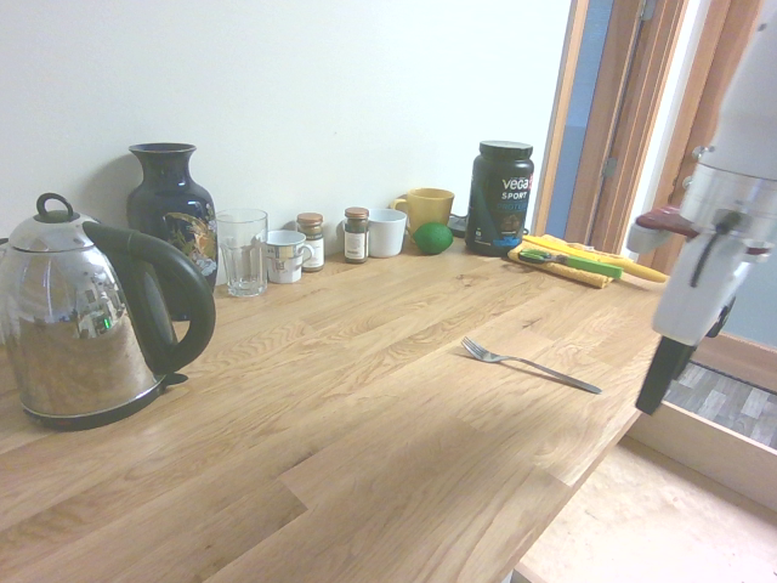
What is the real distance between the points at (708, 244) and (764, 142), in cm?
9.4
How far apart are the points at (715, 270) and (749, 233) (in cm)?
5.8
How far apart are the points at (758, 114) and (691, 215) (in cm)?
8.7
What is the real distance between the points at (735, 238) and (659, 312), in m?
0.085
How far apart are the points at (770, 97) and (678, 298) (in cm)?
15.8
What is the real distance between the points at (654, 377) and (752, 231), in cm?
14.9
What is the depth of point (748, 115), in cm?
36.0
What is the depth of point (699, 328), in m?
0.365
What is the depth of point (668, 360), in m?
0.426
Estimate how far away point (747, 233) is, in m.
0.377
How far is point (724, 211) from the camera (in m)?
0.381
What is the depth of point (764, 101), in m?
0.349
